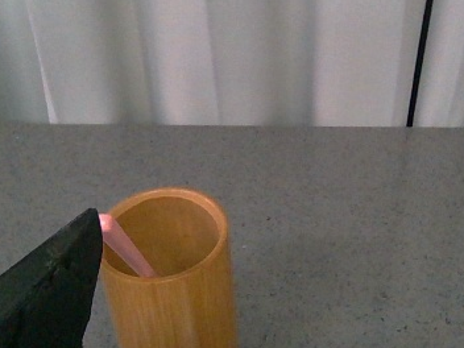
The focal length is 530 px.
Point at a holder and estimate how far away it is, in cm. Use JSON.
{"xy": [169, 306], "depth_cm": 28.3}
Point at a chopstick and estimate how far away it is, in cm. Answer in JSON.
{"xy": [124, 247], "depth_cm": 23.7}
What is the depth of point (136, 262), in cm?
25.9
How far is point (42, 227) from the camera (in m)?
0.496
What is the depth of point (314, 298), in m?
0.420
